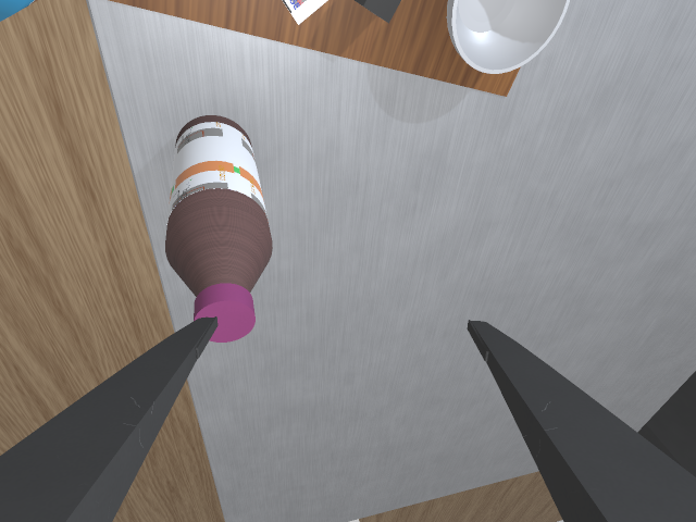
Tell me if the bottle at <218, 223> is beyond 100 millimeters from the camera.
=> yes
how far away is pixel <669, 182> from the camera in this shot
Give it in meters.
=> 0.538 meters
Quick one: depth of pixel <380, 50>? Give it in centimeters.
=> 34.5 centimeters
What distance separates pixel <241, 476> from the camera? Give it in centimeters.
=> 72.5 centimeters
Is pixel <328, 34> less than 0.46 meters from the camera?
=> yes
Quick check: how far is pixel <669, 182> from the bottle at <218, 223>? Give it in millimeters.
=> 570 millimeters
